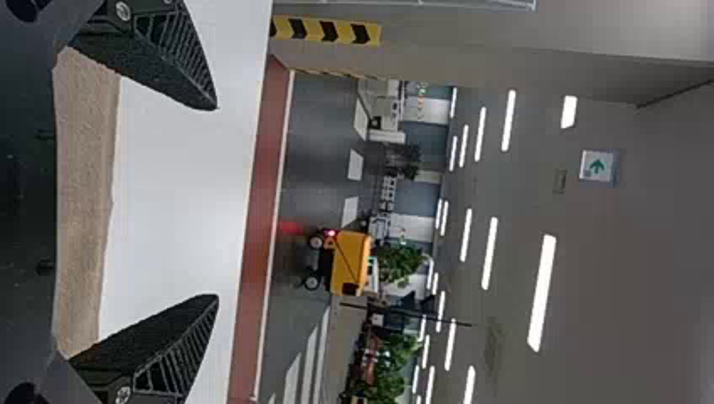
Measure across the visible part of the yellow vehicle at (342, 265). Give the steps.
Real span: about 78.7 cm
Edge pixels: (338, 295), (348, 230)
Span in the image = sqrt((348 - 338)^2 + (295 - 230)^2) = 66 px
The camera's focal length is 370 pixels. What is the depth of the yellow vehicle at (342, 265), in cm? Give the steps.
Distance from the camera = focal length * real span / span in the image = 370 * 78.7 / 66 = 441.2 cm
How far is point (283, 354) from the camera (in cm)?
409.9
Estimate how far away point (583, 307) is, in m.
3.101
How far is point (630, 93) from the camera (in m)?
2.440
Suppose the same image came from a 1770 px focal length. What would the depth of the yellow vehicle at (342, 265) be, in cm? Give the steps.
Distance from the camera = focal length * real span / span in the image = 1770 * 78.7 / 66 = 2110.6 cm
